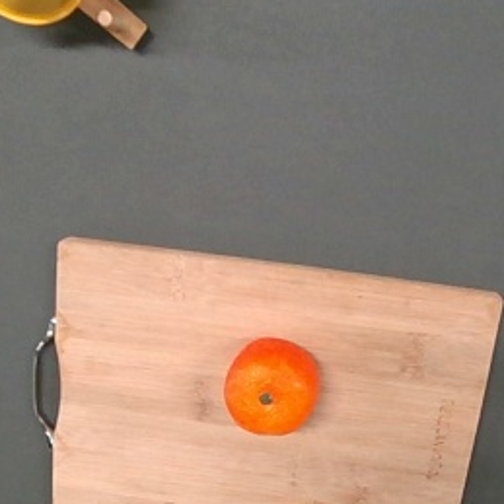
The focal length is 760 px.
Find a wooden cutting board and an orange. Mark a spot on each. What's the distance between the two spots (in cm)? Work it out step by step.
Wooden cutting board: pixel (359, 487), depth ≈ 60.2 cm
Orange: pixel (273, 384), depth ≈ 51.8 cm
Gap in the image plane ≈ 10.8 cm
Depth gap = 60.2 - 51.8 = 8.4 cm
Distance = sqrt(gap in the image plane^2 + depth gap^2) = sqrt(10.8^2 + 8.4^2) = 13.7 cm
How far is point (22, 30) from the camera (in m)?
0.52
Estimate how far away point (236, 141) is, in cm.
53.9
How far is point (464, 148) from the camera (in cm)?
53.3
